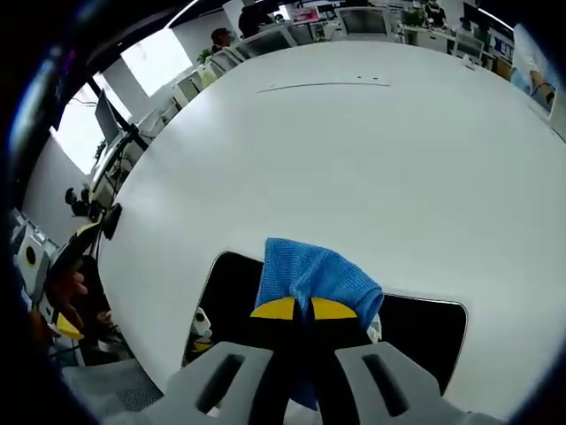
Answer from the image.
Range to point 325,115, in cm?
Approx. 24.1 cm
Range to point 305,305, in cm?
Approx. 10.1 cm
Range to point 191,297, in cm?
Approx. 16.4 cm
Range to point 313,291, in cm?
Approx. 10.9 cm
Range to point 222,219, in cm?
Approx. 20.1 cm
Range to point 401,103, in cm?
Approx. 21.6 cm
